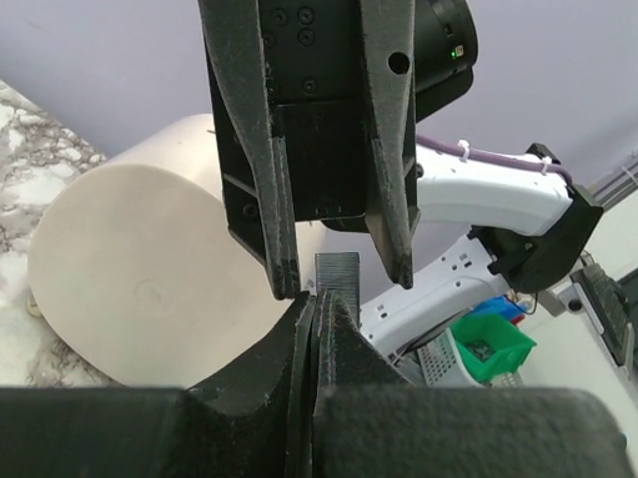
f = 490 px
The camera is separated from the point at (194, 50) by 0.68 metres.
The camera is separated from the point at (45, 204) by 0.59 metres.
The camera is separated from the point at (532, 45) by 0.65 metres.
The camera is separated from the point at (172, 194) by 0.38 metres.
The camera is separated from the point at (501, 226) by 0.41 metres.
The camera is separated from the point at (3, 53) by 0.70 metres.
